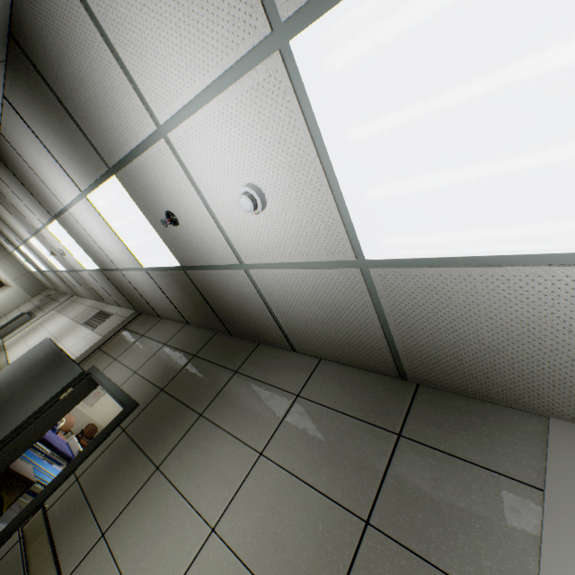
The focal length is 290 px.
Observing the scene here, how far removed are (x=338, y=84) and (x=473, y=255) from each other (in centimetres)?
83

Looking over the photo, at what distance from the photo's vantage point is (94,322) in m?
6.15

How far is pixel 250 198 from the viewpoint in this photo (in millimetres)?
1552

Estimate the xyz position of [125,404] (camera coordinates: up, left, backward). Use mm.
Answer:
(-1294, 1789, -3172)

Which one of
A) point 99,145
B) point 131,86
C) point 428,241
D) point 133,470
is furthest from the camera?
point 133,470

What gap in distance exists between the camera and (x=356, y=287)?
1.64 meters

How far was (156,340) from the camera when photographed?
4156mm

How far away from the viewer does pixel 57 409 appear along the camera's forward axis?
392cm

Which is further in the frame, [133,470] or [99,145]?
[133,470]

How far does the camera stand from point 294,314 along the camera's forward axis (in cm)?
224

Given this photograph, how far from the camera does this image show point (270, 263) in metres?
1.99

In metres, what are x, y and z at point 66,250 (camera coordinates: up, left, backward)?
(0.71, 4.20, -5.47)

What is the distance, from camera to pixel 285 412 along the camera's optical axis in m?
2.21

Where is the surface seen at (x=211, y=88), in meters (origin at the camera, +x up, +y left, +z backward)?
(0.93, 0.36, -1.35)

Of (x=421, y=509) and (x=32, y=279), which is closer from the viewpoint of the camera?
(x=421, y=509)

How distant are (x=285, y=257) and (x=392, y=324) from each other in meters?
0.76

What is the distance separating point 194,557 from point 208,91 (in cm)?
253

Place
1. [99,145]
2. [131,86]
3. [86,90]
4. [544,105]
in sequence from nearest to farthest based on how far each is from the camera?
[544,105], [131,86], [86,90], [99,145]

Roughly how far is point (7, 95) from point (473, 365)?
13.9ft

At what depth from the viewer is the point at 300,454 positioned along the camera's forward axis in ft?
6.22

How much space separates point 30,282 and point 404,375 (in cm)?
1703

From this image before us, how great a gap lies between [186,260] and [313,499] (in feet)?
6.96
